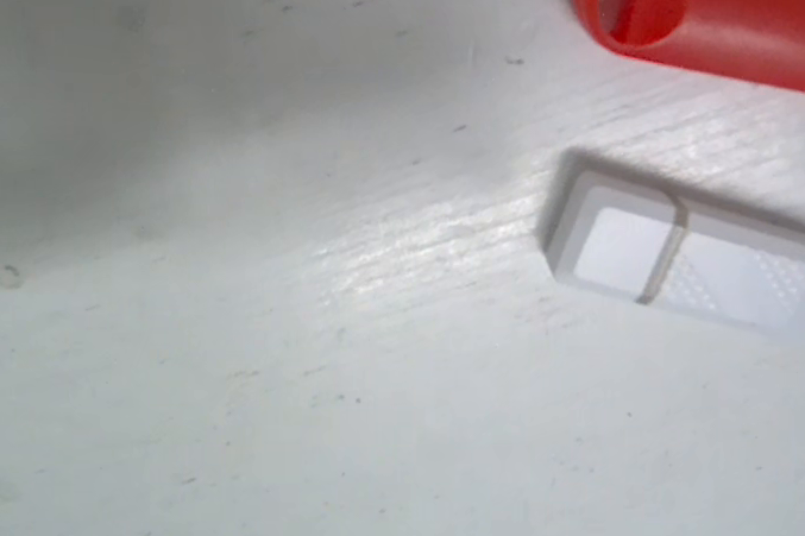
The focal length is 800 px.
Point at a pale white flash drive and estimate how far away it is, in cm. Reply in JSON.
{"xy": [640, 245], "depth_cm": 13.3}
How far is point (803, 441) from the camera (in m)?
0.166
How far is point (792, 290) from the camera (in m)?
0.141
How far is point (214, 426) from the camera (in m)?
0.145
